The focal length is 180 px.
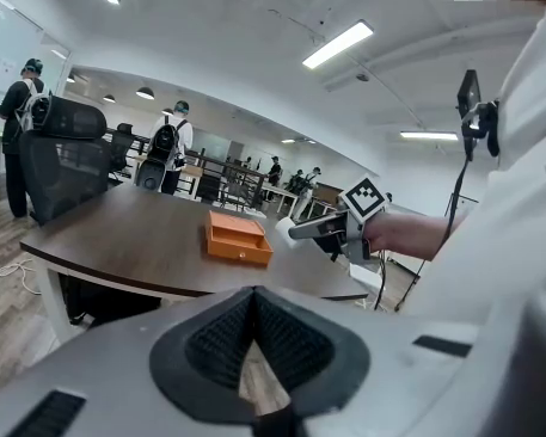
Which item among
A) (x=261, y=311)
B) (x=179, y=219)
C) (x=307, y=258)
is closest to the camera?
(x=261, y=311)

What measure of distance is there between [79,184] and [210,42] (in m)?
3.545

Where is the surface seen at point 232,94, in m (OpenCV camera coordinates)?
(-0.710, -2.320, 2.855)

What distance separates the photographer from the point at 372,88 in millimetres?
2818

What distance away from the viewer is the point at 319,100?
3487 millimetres

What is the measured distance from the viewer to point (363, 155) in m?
4.473

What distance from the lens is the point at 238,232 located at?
2.443 ft

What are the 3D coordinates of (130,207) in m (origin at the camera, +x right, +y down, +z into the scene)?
(-0.619, -0.038, 0.643)

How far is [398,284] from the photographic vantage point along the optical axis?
3.100 metres

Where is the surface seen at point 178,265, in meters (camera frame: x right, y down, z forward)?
(-0.267, 0.142, 0.470)

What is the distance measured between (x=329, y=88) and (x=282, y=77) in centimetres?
107.9

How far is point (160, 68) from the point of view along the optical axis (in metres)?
2.195

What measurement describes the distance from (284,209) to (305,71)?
3538 millimetres

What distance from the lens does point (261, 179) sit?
3.749 metres

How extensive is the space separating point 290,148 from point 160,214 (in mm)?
4855

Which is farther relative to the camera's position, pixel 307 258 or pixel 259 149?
pixel 259 149

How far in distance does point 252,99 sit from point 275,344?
3.771 metres

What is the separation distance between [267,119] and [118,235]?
3.573 meters

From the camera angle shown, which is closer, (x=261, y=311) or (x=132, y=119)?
(x=261, y=311)

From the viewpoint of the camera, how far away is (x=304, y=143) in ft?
16.624

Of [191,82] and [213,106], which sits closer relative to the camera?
[191,82]

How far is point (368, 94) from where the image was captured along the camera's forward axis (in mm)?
3070

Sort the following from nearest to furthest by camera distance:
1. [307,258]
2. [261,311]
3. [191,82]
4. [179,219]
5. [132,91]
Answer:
[261,311] < [179,219] < [307,258] < [191,82] < [132,91]
